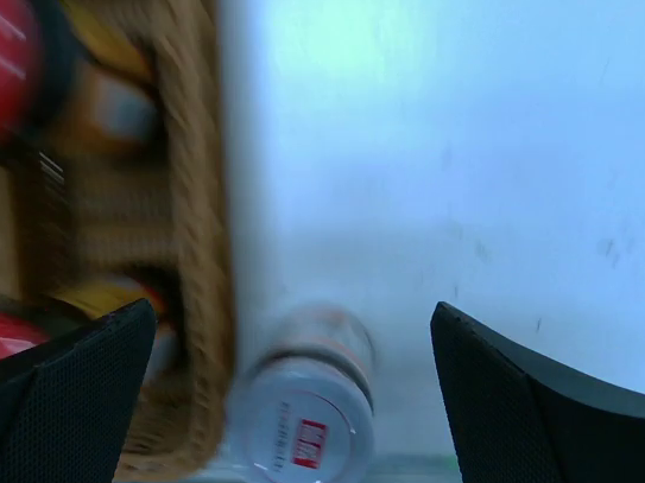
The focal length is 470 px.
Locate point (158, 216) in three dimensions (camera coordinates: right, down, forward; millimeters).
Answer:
(-94, -14, 265)

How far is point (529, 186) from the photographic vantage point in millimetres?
253

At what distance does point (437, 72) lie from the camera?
0.814 feet

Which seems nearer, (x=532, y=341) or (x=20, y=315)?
(x=20, y=315)

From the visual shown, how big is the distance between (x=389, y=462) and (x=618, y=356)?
14.7cm

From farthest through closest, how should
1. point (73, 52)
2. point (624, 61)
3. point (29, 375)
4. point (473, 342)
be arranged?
point (624, 61), point (73, 52), point (473, 342), point (29, 375)

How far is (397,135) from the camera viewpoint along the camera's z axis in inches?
10.01

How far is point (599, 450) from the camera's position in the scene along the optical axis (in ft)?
0.201

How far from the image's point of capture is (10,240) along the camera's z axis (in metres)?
0.223

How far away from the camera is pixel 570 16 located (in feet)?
0.785

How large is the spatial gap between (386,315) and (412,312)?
0.049 ft

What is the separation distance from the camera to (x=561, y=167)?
0.820ft

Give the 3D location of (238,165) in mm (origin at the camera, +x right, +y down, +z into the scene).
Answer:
(-48, -43, 263)

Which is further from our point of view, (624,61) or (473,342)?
(624,61)

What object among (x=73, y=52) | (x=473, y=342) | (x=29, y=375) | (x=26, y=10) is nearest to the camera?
(x=29, y=375)

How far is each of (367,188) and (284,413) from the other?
132 mm

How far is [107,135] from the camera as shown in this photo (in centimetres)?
19.5

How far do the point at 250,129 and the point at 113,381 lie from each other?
17.3 centimetres

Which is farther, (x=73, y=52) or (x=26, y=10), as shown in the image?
(x=73, y=52)

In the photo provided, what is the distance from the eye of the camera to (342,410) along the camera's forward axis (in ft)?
0.583

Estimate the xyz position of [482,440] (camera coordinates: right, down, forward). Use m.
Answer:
(0.036, 0.045, 0.104)

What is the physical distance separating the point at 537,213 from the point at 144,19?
9.29 inches

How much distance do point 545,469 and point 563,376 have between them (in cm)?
1.9
